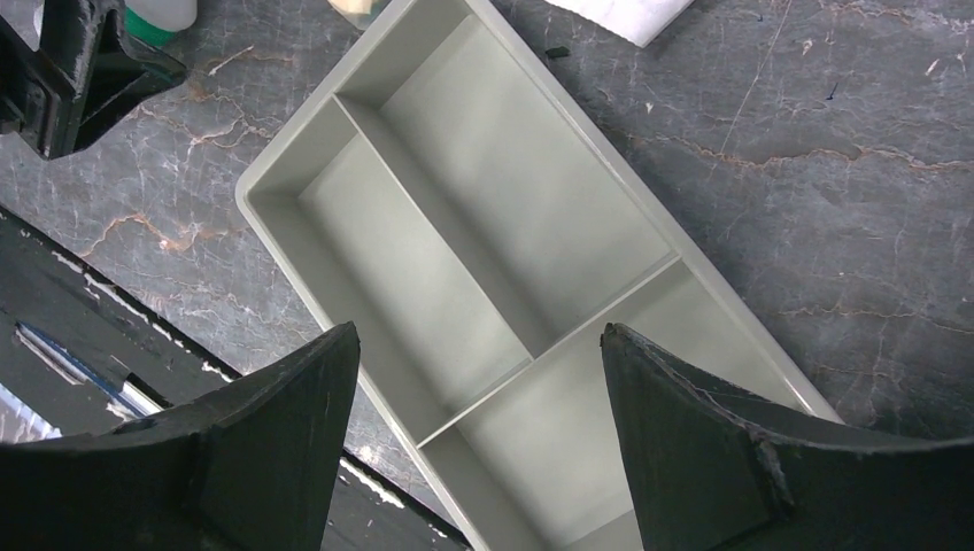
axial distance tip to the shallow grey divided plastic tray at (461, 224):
8.2 centimetres.
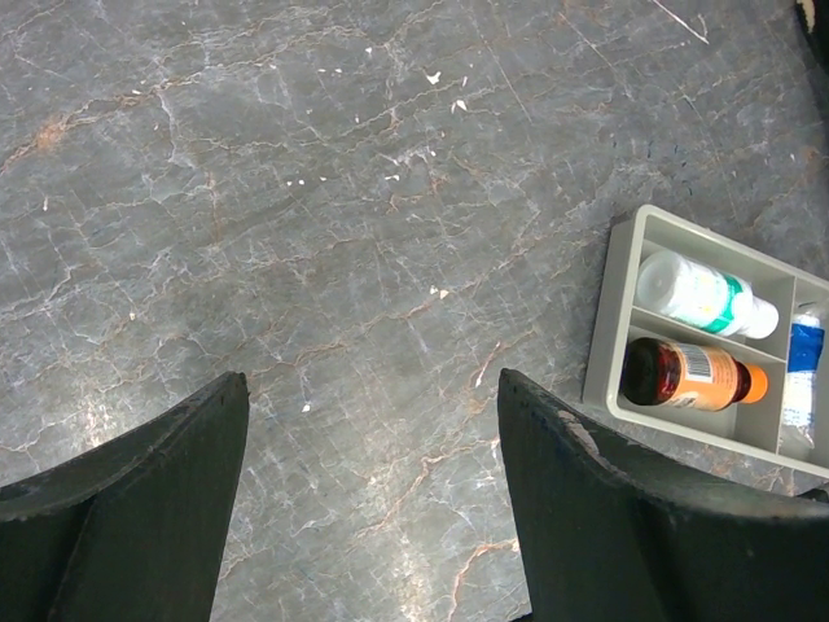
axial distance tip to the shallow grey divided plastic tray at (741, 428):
11.4 centimetres.
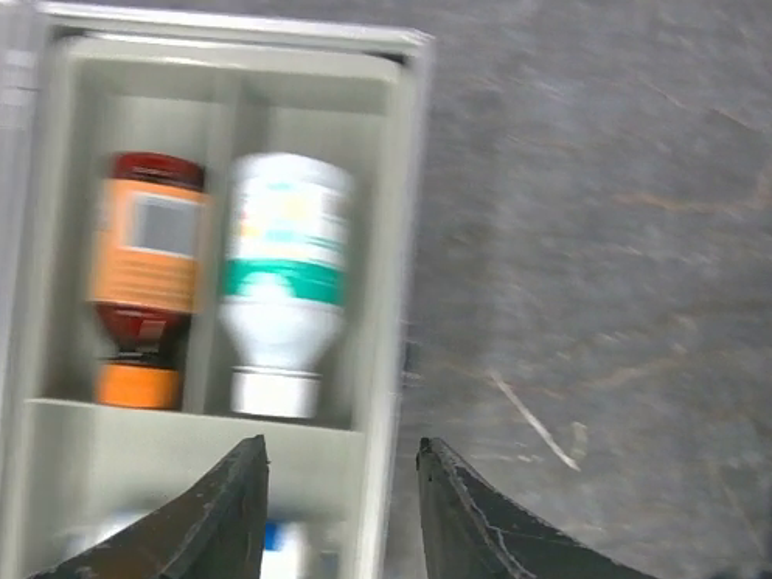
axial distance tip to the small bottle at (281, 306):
9.9 centimetres.
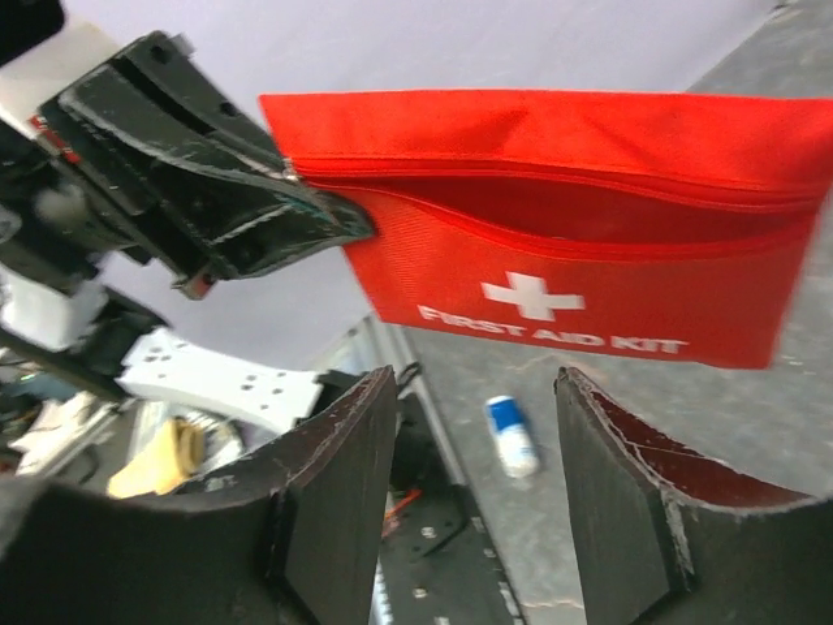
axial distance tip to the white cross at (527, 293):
5.7 centimetres.
